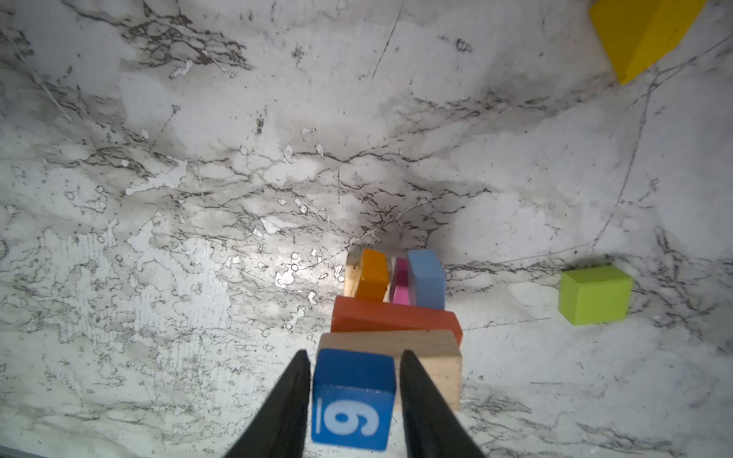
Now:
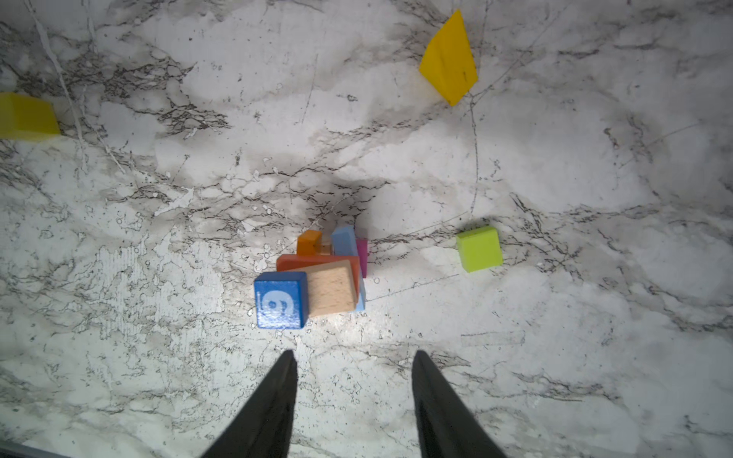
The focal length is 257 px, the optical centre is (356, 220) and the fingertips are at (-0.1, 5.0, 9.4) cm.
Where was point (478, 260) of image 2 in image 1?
[596, 314]
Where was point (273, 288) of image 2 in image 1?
[349, 397]
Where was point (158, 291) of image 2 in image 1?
[137, 295]
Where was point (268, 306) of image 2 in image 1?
[335, 419]
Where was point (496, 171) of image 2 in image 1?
[649, 195]
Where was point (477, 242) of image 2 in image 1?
[603, 293]
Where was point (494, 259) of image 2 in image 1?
[617, 315]
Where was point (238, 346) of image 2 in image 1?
[247, 367]
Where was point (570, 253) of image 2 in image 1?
[701, 309]
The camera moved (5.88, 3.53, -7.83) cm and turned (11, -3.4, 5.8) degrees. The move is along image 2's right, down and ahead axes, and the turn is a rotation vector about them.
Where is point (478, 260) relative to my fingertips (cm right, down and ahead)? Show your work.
Match in image 1: (596, 314)
Lens distortion: small
Without the rotation = (596, 314) rotated by (-11, 3.4, -5.8) degrees = (663, 353)
Shift in x = 663 - 478 = 185 px
Pixels from centre = 663 - 356 = 307 px
Depth = (focal length · move right - pixels from centre · move ahead) / shift = (257 · 5.88 - 307 · (-7.83)) / 185 = (1511.16 - (-2403.81)) / 185 = 3914.97 / 185 = 21.2 cm
Right of the camera ≈ 10.1 cm
Down from the camera ≈ 3.1 cm
Offset = (right, down, depth) - fingertips = (10.1, 3.1, 21.2) - (-0.1, 5.0, 9.4) = (10.2, -1.9, 11.8) cm
Would the fingertips close on that exact spot? no
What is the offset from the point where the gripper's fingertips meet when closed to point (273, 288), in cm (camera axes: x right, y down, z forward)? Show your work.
Match in image 1: (349, 397)
Lens distortion: small
Without the rotation = (349, 397) rotated by (-11, 3.4, -5.8) degrees = (388, 481)
Shift in y = 481 - 288 = 193 px
Pixels from centre = 481 - 220 = 261 px
Depth = (focal length · move down - pixels from centre · move ahead) / shift = (257 · 3.53 - 261 · (-7.83)) / 193 = (907.21 - (-2043.63)) / 193 = 2950.84 / 193 = 15.3 cm
Right of the camera ≈ -4.9 cm
Down from the camera ≈ 3.8 cm
Offset = (right, down, depth) - fingertips = (-4.9, 3.8, 15.3) - (-0.1, 5.0, 9.4) = (-4.8, -1.2, 5.9) cm
Would the fingertips close on that exact spot? no
